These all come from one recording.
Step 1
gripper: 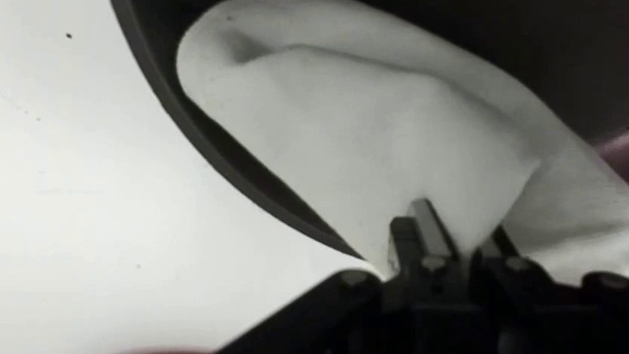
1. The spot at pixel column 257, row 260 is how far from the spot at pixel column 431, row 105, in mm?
~233 mm.
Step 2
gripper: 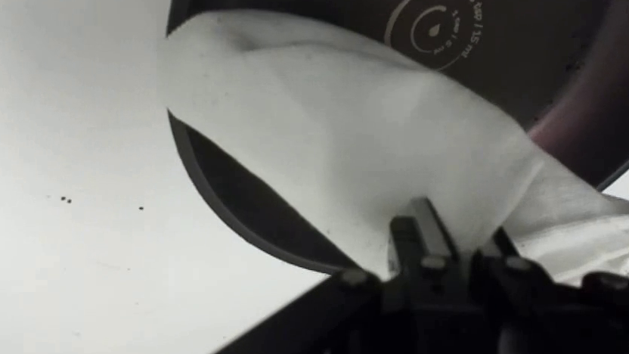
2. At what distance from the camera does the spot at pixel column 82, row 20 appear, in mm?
~275 mm.
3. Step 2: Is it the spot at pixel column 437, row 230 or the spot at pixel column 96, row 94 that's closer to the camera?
The spot at pixel column 437, row 230.
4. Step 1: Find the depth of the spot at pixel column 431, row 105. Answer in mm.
~159 mm.
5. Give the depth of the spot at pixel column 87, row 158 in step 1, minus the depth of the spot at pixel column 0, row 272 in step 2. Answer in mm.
-50 mm.
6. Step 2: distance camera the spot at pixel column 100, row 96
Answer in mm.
~304 mm.
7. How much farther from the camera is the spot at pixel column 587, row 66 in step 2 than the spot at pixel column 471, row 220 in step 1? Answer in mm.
213 mm.
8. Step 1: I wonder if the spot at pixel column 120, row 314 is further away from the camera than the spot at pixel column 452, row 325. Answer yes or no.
Yes.
